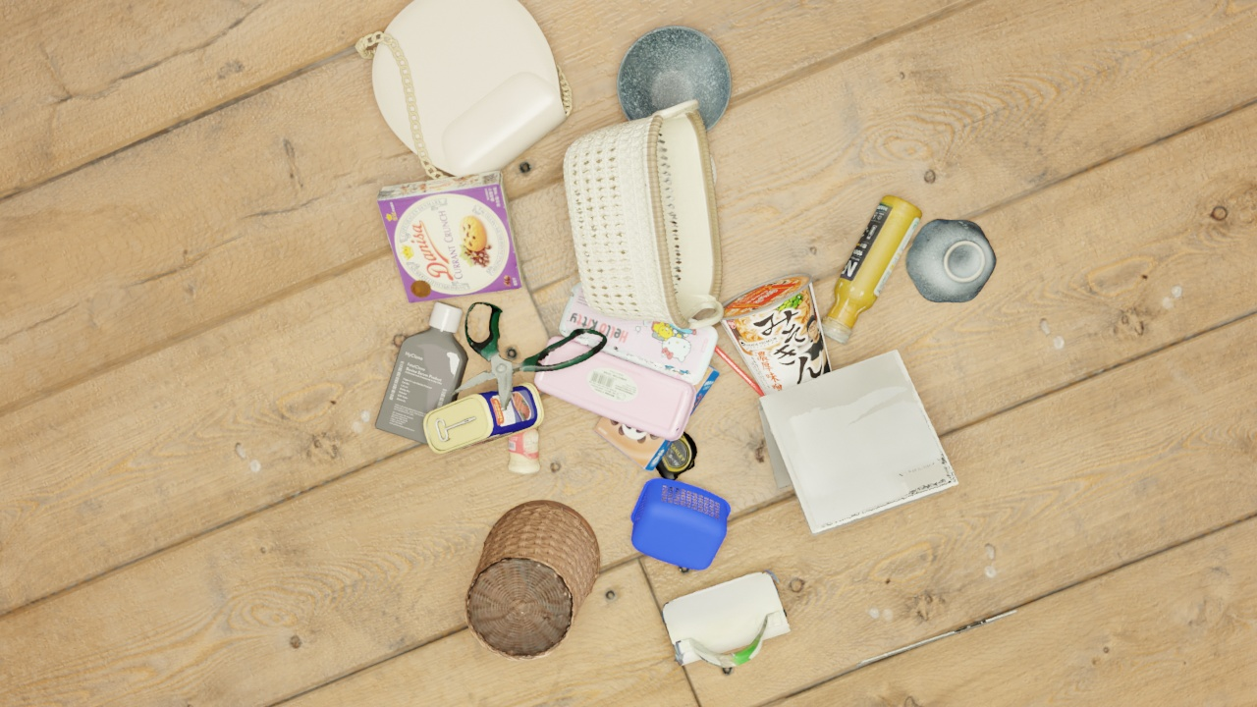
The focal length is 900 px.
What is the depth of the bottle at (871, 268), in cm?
111.1
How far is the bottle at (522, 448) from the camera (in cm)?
113.9
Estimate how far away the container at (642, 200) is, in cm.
102.3
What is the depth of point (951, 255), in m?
1.08
